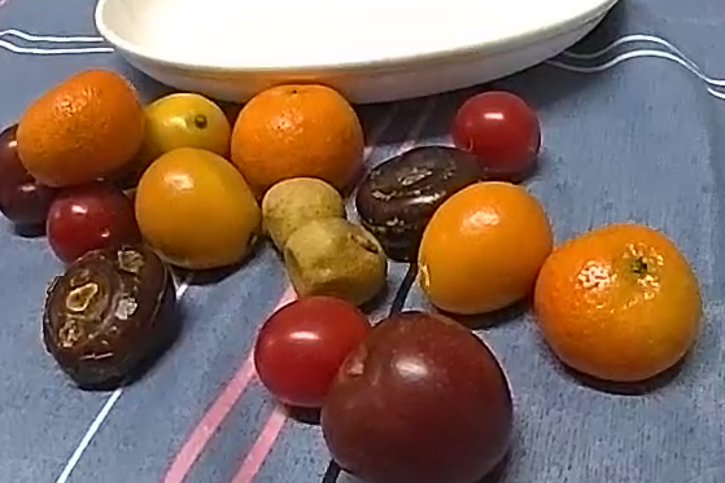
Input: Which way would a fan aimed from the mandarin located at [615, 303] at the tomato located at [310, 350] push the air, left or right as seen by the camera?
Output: Left
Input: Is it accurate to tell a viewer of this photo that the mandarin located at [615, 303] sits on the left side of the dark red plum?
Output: No
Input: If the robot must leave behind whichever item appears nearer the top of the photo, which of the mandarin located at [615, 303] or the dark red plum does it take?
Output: The dark red plum
